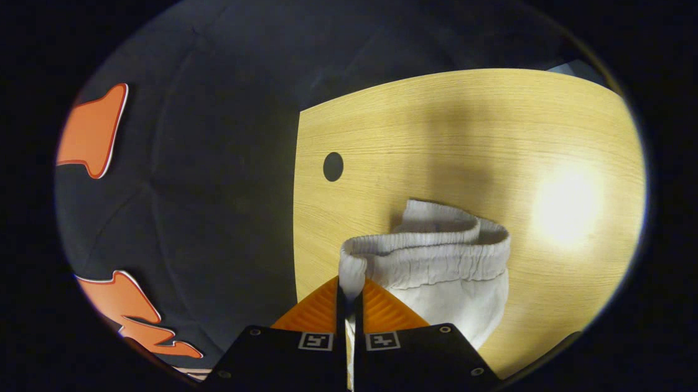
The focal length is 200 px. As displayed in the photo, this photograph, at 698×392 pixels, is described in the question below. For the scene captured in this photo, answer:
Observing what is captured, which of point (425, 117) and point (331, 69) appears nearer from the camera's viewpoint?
point (425, 117)

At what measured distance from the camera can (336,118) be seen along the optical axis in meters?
0.332

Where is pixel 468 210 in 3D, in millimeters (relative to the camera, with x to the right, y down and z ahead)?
(131, 18, 190)

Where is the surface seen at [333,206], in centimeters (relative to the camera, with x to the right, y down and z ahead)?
(-2.8, 2.1, 34.5)

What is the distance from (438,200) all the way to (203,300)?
1.392ft

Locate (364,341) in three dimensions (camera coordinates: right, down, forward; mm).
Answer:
(7, 69, 61)

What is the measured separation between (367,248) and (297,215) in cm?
30.3

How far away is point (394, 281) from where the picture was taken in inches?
5.74

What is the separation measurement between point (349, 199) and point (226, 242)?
9.05 inches

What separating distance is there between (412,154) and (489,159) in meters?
0.099

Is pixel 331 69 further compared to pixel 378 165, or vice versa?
pixel 331 69

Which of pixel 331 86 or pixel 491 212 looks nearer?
pixel 491 212

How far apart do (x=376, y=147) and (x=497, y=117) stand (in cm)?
17.3

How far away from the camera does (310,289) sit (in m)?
0.414

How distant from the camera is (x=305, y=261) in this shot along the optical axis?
42.1 centimetres

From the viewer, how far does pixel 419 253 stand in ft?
0.500

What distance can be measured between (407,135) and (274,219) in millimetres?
306

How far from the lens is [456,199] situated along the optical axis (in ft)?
0.658

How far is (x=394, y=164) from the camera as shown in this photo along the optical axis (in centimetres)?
25.7

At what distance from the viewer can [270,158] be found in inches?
14.04

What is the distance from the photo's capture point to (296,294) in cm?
46.9

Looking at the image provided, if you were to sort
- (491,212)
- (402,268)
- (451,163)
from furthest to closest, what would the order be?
(451,163), (491,212), (402,268)

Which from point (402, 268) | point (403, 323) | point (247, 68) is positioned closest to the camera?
point (403, 323)
